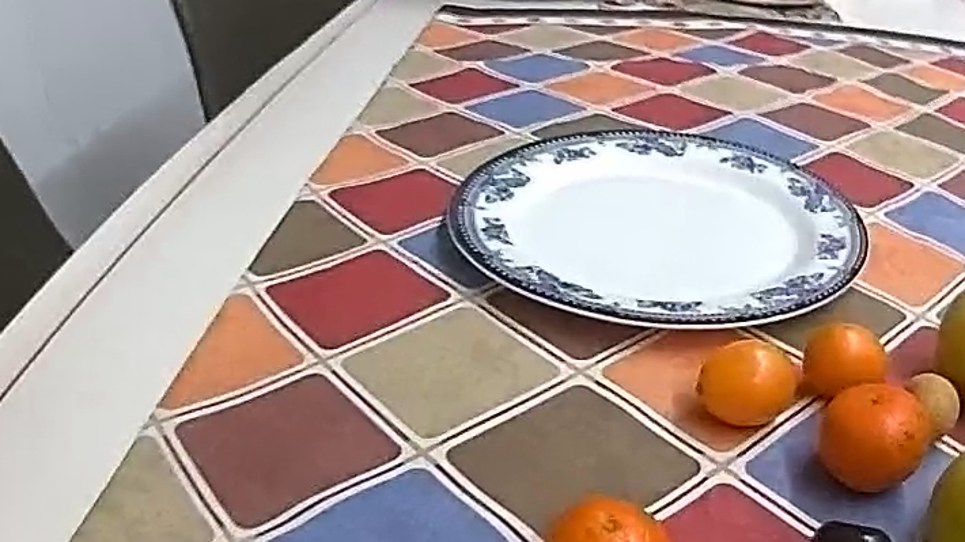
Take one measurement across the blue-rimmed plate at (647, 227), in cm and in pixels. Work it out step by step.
Actual span ≈ 22.0 cm
Edges: (450, 207), (866, 250)
Apparent span = sqrt((866 - 450)^2 + (250 - 207)^2) = 418 px
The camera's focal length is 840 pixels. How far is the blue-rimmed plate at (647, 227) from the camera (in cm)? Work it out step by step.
Depth = focal length * actual span / apparent span = 840 * 22.0 / 418 = 44.2 cm
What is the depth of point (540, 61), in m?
0.71
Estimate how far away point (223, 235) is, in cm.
46.2
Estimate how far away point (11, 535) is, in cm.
27.5
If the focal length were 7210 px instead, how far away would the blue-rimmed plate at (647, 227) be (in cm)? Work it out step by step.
Depth = focal length * actual span / apparent span = 7210 * 22.0 / 418 = 379.5 cm
